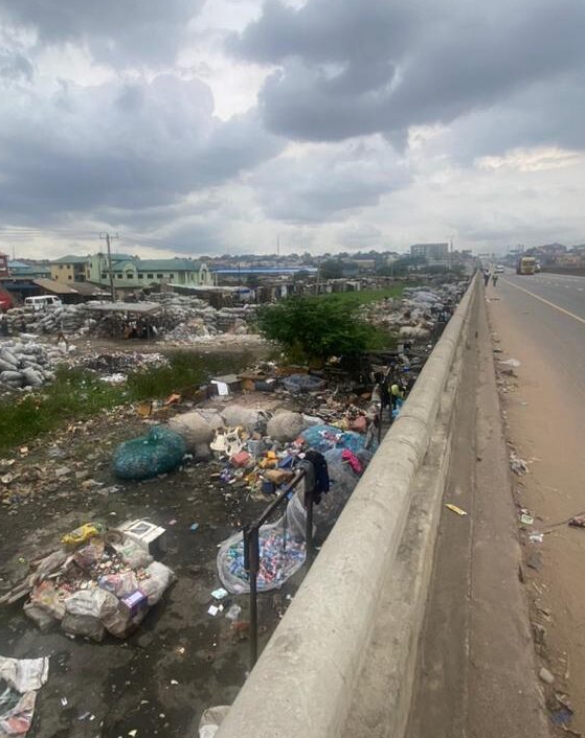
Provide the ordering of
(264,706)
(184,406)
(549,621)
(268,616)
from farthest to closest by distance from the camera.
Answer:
1. (184,406)
2. (268,616)
3. (549,621)
4. (264,706)

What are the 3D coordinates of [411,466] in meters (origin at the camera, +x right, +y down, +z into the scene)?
(0.56, 0.47, 2.34)

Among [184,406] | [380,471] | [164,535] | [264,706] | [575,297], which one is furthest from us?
[575,297]

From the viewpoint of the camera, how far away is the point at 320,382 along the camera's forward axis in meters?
9.58

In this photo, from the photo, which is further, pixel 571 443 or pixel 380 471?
pixel 571 443

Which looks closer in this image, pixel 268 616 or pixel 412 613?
pixel 412 613

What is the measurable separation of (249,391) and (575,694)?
25.2 ft

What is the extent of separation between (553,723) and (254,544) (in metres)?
1.37

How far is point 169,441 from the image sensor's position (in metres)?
5.69

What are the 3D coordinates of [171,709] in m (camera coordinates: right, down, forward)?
(-0.70, 1.92, 2.64)

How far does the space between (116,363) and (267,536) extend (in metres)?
10.5

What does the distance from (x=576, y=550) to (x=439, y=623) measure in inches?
69.8

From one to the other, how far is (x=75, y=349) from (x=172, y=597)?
1472 cm

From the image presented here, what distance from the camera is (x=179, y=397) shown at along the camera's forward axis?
29.5 ft

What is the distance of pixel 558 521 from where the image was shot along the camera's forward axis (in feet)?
12.4

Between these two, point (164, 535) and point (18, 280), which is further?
point (18, 280)

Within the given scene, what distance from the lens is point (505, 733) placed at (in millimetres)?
1832

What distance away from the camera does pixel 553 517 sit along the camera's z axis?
12.5 feet

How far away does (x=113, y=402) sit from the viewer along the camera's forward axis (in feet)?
28.9

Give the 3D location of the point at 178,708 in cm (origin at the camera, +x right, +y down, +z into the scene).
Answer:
(-66, 192, 265)

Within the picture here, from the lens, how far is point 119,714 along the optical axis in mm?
2589

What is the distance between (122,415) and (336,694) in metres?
7.75

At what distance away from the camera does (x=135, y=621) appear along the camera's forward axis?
316 centimetres
